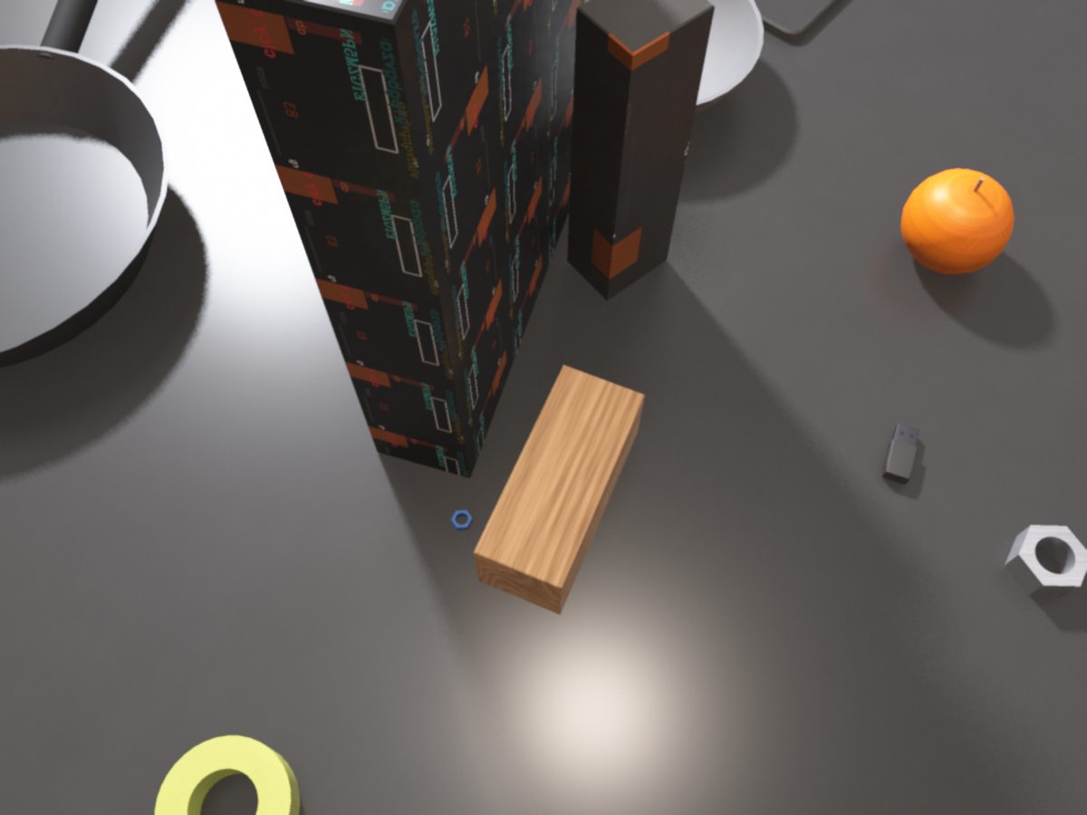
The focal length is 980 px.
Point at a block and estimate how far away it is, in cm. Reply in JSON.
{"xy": [559, 489], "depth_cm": 48.4}
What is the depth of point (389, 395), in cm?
47.1
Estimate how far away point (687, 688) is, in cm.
48.5
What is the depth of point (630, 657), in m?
0.492
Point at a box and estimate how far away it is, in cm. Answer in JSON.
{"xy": [631, 132], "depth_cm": 46.6}
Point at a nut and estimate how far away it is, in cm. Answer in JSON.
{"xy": [1060, 549], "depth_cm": 50.9}
